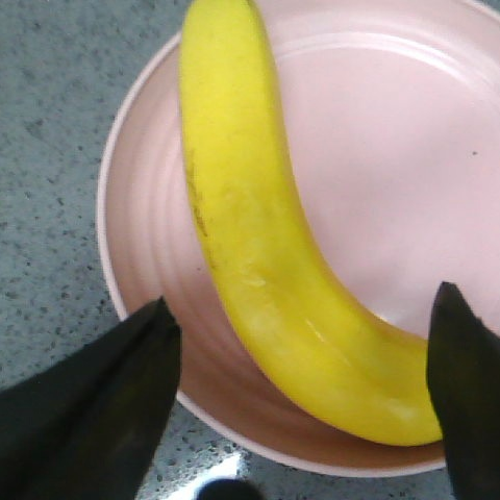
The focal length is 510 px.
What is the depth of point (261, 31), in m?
0.194
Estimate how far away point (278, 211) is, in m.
0.166
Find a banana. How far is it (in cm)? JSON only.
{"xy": [351, 369], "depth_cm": 15.5}
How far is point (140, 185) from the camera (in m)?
0.190
